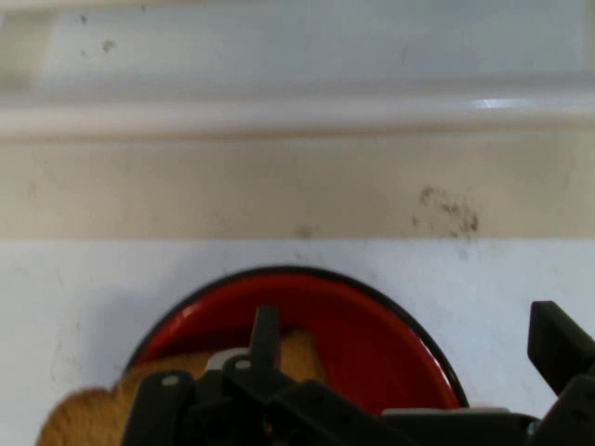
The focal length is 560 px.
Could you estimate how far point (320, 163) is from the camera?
1.050 ft

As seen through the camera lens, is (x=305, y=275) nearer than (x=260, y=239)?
Yes

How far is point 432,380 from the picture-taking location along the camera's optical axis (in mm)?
238

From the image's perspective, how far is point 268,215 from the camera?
316 mm

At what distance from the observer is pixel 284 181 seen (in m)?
0.320

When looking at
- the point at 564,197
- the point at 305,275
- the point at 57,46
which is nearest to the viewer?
the point at 305,275

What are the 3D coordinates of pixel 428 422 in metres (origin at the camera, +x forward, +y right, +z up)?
(0.106, 0.024, -0.038)

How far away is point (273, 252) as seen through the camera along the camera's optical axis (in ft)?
1.017

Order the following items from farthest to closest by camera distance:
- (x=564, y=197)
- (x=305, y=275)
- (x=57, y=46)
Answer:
(x=57, y=46) → (x=564, y=197) → (x=305, y=275)

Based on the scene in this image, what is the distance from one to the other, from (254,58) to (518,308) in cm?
20.9

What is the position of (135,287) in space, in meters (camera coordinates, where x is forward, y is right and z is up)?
(0.314, -0.090, -0.036)

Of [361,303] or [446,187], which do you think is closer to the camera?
[361,303]

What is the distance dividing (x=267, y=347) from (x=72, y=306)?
0.214 m

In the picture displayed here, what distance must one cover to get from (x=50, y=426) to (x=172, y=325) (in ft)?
0.192

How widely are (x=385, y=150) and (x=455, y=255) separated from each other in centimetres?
7.0

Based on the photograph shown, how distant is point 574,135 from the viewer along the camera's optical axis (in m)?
0.308

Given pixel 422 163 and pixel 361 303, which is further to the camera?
pixel 422 163

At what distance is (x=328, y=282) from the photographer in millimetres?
244

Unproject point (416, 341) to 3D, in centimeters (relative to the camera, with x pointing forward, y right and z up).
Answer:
(24.2, 5.0, -5.1)

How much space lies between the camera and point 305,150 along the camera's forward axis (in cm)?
32.3

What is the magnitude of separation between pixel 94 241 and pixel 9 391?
0.300 feet

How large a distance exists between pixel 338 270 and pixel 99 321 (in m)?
0.134

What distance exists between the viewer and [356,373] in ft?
0.880
